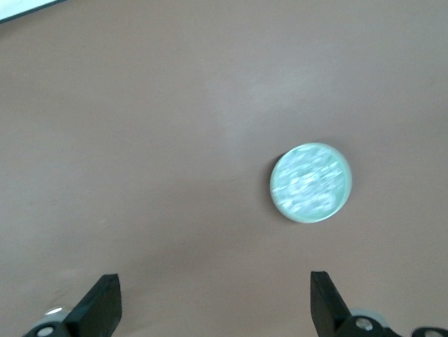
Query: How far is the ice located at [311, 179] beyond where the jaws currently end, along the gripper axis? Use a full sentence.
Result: Only counting the approach direction, the ice located at [311, 179] is forward of the fingertip plane by 40.2 centimeters.
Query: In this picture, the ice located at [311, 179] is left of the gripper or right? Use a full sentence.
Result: To center on the ice located at [311, 179], the arm must translate right.
